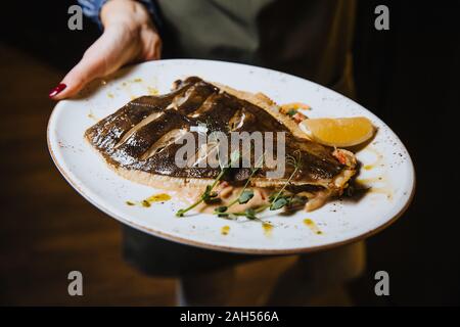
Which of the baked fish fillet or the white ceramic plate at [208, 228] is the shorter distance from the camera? white ceramic plate
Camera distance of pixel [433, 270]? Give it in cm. 94.1
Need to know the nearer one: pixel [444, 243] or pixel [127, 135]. pixel [127, 135]
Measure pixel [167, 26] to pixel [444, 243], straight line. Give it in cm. 39.0
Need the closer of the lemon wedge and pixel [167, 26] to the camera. lemon wedge
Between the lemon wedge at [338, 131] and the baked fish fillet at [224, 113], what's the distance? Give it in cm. 10.2
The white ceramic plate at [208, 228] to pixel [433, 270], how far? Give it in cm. 42.6
